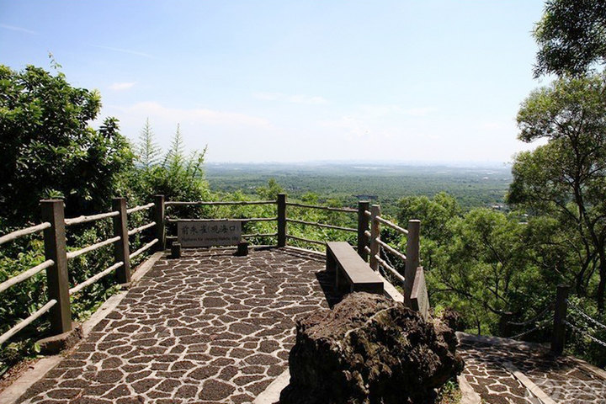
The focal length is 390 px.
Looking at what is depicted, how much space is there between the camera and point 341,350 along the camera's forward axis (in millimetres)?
2377

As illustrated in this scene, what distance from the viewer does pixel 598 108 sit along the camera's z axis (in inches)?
441

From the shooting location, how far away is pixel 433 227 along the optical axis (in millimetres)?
30016

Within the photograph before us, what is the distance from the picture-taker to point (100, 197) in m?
7.13

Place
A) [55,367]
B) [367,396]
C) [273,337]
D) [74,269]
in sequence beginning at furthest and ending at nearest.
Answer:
[74,269] → [273,337] → [55,367] → [367,396]

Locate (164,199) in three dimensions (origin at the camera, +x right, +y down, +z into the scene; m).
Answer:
(-3.04, -0.05, 8.50)

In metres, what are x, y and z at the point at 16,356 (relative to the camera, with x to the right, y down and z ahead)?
(-2.65, 1.43, 3.58)

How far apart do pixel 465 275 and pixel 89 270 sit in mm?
19560

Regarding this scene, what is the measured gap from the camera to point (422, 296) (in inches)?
132

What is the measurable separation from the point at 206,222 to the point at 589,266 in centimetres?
1680

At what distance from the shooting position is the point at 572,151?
40.9ft

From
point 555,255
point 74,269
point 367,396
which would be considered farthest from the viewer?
point 555,255

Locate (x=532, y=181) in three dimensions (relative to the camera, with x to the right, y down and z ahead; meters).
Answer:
(8.02, -0.72, 13.54)

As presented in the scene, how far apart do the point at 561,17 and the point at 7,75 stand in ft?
35.2

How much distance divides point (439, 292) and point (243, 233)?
1686 centimetres

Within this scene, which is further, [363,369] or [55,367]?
[55,367]

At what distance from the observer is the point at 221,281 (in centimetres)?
634

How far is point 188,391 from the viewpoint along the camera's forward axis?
3.29 metres

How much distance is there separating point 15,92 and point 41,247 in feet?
10.3

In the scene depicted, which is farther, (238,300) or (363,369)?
(238,300)

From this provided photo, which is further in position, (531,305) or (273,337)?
(531,305)

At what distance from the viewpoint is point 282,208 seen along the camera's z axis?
8.84 meters

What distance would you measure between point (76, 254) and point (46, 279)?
0.38 metres
